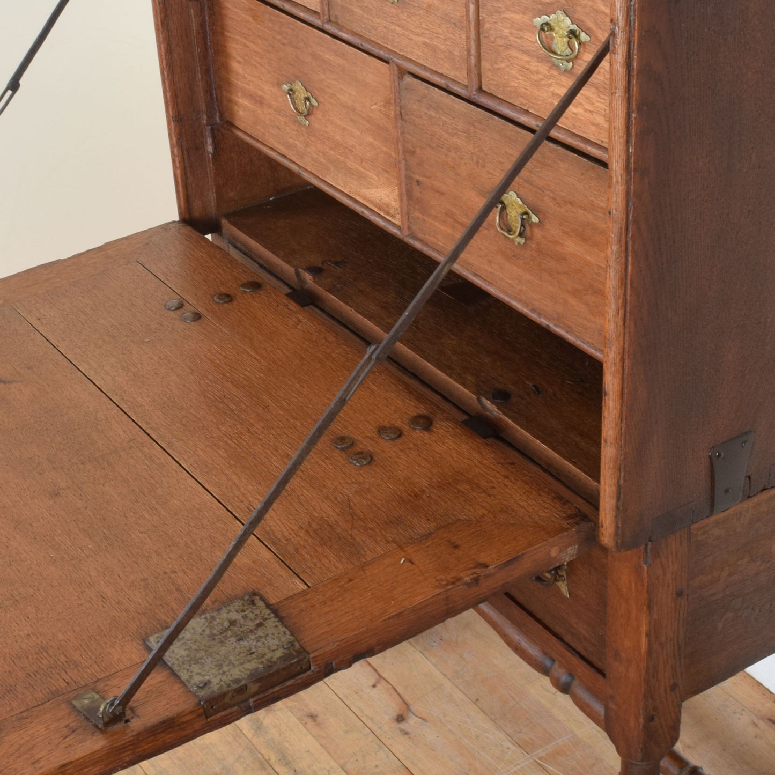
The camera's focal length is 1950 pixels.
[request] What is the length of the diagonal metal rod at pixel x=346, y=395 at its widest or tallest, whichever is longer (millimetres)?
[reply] My estimate is 605 mm.
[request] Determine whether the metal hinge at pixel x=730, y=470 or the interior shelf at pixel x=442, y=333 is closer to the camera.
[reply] Looks like the metal hinge.
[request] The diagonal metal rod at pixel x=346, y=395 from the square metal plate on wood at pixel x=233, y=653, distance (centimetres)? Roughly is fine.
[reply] About 20 cm apart.
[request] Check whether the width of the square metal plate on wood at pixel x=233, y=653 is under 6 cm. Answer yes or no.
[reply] No.
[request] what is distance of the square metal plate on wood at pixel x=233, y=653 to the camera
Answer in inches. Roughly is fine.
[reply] Roughly 55 in from the viewpoint.
